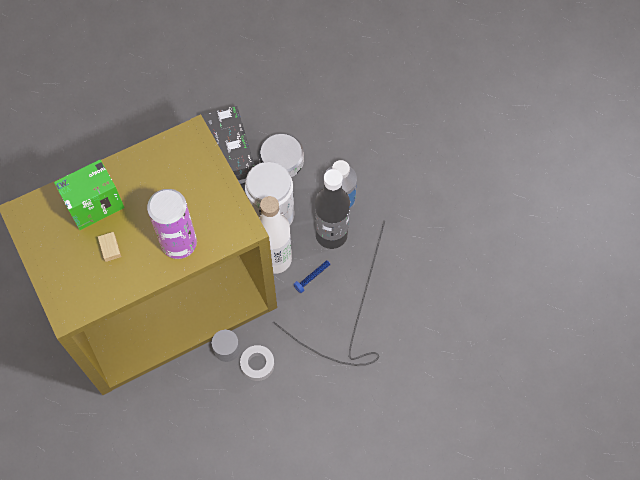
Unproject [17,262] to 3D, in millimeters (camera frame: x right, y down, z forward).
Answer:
(-553, 41, 1800)

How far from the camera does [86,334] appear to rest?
1.728m

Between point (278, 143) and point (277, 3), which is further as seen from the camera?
point (277, 3)

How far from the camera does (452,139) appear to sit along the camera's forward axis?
1.902 metres

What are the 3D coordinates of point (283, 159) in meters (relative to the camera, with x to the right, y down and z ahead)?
(-0.068, -0.151, 1.845)

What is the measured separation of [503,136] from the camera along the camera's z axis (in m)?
1.905

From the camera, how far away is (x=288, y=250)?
1.731 m

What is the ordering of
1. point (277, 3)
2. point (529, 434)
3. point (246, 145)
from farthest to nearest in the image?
point (277, 3) > point (246, 145) > point (529, 434)

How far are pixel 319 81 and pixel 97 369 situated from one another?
725mm

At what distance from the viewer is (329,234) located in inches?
68.95

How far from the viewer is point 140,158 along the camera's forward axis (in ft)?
4.988

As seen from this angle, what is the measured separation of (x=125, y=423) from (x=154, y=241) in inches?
15.34

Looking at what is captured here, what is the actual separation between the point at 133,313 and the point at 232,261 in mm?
198

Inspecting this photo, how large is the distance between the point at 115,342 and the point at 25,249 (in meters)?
0.320

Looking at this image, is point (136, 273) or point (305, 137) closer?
point (136, 273)

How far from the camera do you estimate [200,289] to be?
5.777 feet

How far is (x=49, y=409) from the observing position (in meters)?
1.693
